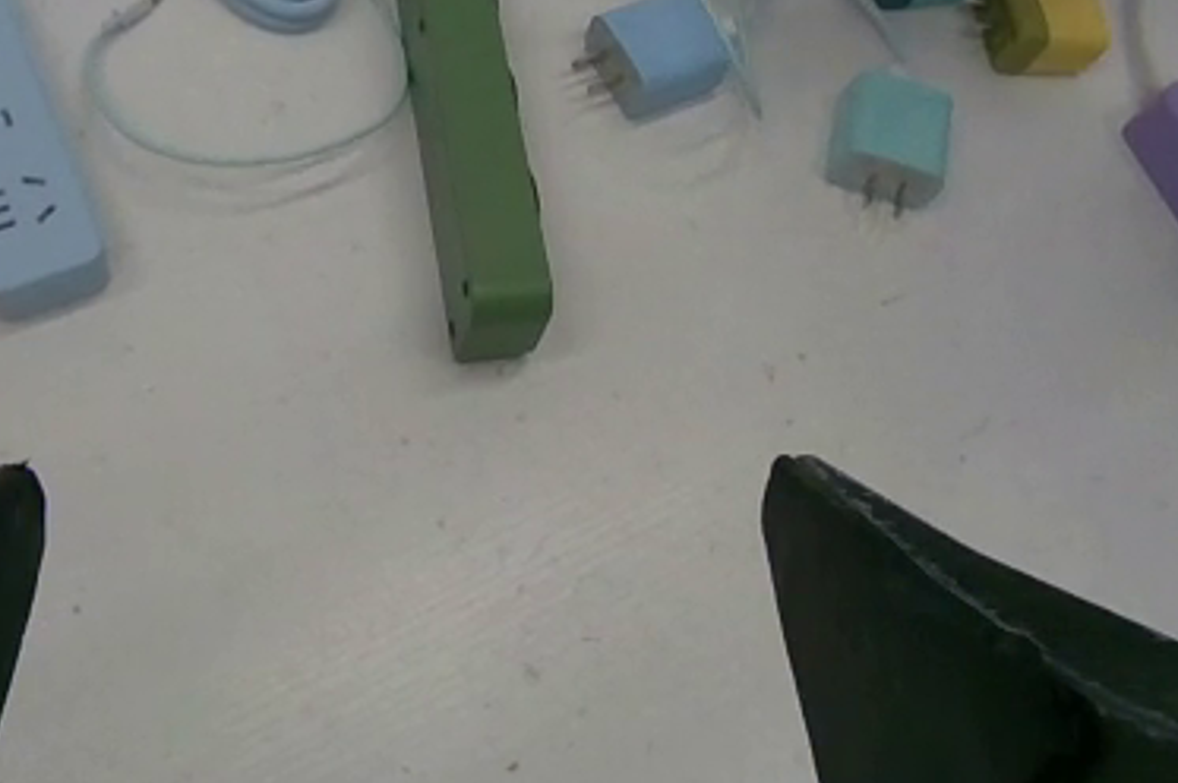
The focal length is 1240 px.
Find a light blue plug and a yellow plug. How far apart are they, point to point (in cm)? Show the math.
Light blue plug: pixel (892, 121), depth: about 48.2 cm
Yellow plug: pixel (1040, 14), depth: about 52.4 cm
Gap across the image: about 9.4 cm
Depth gap = 52.4 - 48.2 = 4.2 cm
Total distance = sqrt(gap across the image^2 + depth gap^2) = sqrt(9.4^2 + 4.2^2) = 10.3 cm
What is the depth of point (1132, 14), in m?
0.570
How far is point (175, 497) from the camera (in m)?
0.404
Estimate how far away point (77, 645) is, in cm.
37.9
